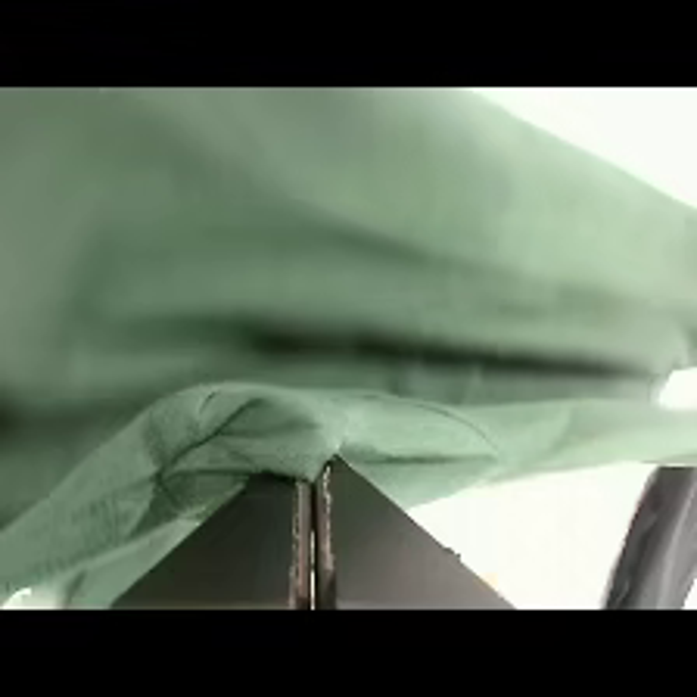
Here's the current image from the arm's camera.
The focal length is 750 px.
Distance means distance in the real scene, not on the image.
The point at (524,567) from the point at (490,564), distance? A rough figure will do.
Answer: The point at (490,564) lies at a distance from the point at (524,567) of about 6 cm.
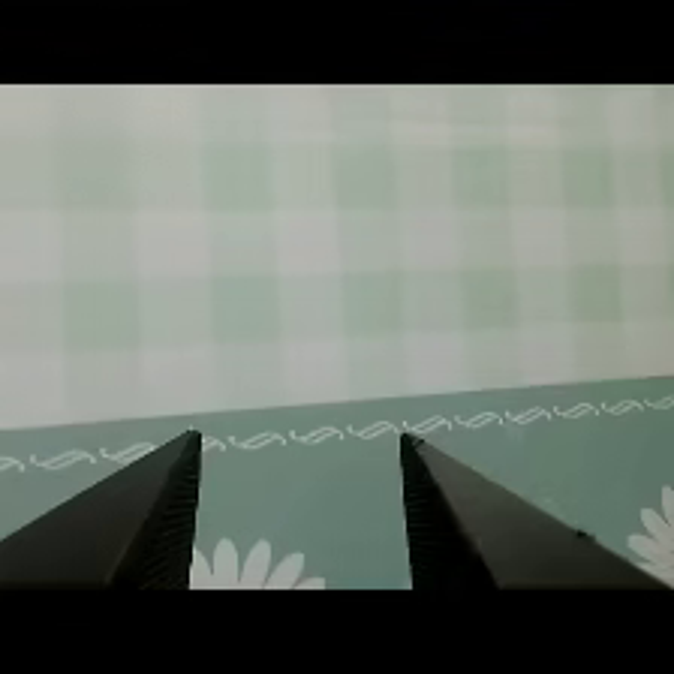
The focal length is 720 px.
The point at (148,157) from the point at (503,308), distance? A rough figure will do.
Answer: The point at (503,308) lies at a distance from the point at (148,157) of about 23 cm.
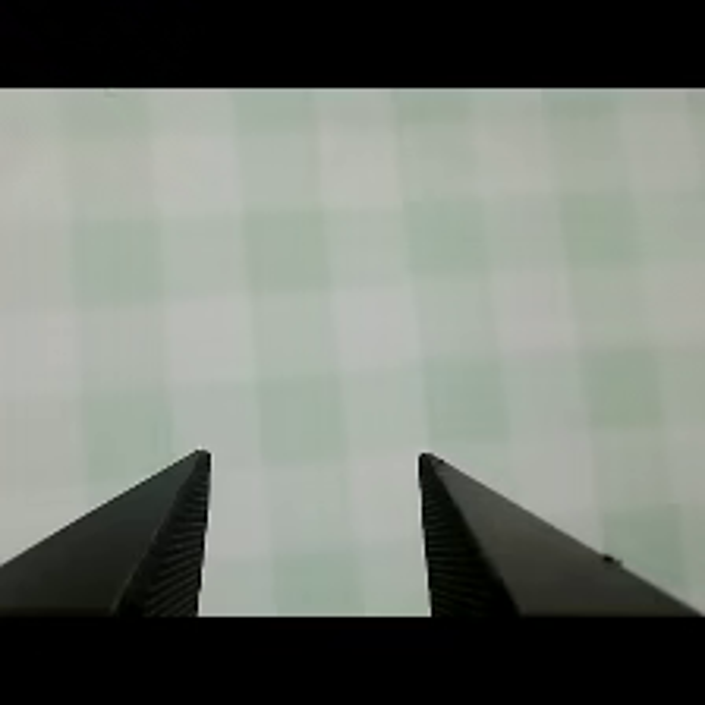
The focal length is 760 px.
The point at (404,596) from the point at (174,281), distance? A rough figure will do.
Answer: The point at (174,281) lies at a distance from the point at (404,596) of about 18 cm.
